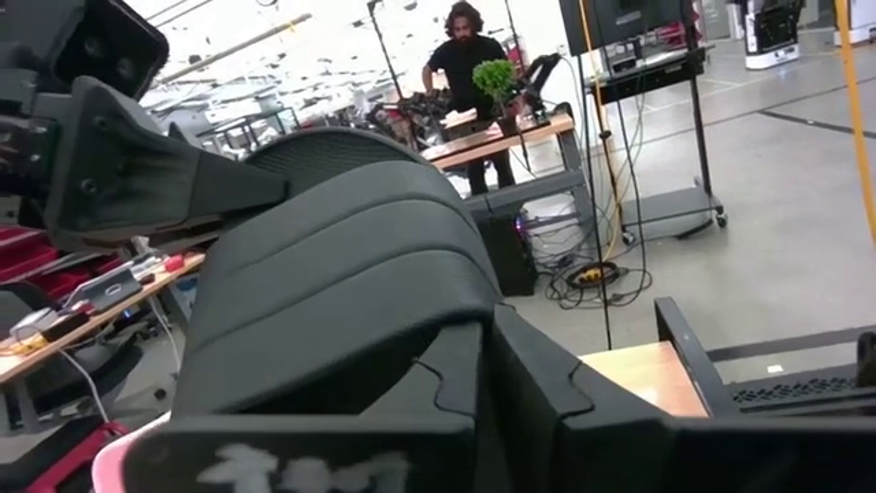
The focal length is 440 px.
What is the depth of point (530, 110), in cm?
266.1
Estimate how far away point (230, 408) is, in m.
0.102
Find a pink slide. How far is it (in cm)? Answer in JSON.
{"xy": [107, 460], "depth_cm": 29.9}
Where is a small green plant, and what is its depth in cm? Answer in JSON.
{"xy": [494, 73], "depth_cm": 241.9}
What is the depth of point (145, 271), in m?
2.378
